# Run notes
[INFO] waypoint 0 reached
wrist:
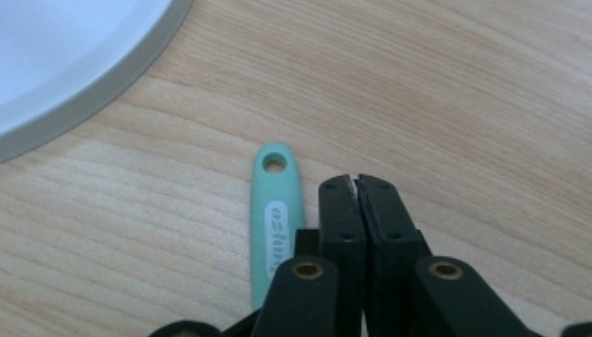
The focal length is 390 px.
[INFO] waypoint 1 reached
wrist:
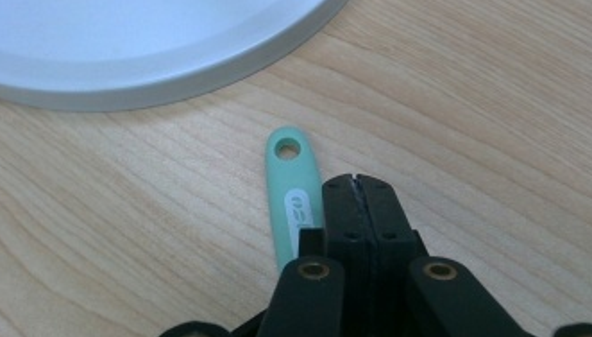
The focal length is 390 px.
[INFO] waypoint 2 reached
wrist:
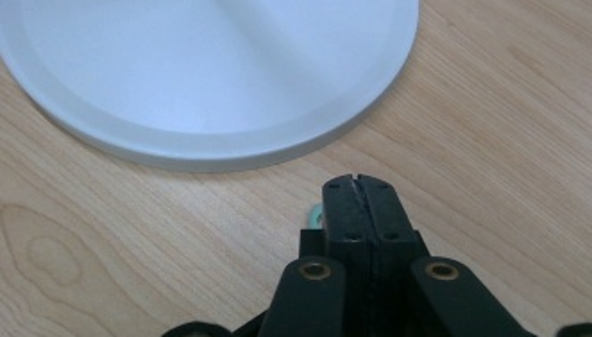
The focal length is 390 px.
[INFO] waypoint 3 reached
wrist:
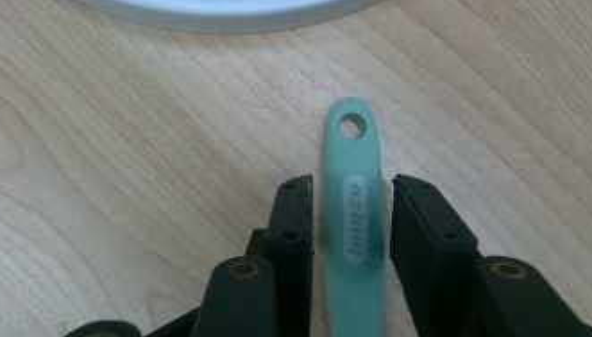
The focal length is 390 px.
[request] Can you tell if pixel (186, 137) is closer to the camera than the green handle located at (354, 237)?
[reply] no
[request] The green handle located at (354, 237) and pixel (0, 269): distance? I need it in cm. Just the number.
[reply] 10.2
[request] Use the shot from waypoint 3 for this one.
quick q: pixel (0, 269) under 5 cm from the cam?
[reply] no
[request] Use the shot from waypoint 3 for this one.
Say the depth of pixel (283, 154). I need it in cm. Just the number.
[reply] 11.7
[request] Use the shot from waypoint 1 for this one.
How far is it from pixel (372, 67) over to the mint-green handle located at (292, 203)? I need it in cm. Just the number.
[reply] 6.2
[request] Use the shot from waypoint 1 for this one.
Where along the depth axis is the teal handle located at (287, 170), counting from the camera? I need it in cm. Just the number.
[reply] 12.0
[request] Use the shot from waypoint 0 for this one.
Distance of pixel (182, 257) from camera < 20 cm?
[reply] yes
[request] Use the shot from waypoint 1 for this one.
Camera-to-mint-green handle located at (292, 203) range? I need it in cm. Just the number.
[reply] 10.5
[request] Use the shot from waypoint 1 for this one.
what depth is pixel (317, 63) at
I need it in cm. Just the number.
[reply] 14.0
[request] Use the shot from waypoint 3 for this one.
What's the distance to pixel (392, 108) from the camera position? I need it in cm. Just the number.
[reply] 11.7
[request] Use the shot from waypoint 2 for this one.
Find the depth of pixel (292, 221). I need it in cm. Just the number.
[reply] 16.3
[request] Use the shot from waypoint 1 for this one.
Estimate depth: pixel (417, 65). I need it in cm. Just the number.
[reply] 13.6
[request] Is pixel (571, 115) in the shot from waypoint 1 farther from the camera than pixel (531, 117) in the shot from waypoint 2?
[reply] no
